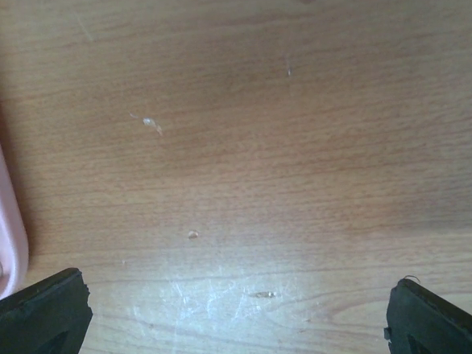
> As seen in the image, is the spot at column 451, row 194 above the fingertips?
yes
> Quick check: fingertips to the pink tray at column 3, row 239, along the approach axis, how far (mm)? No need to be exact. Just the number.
45
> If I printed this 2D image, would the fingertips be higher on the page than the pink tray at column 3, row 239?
no
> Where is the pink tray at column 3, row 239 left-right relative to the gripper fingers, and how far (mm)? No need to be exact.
left: 110
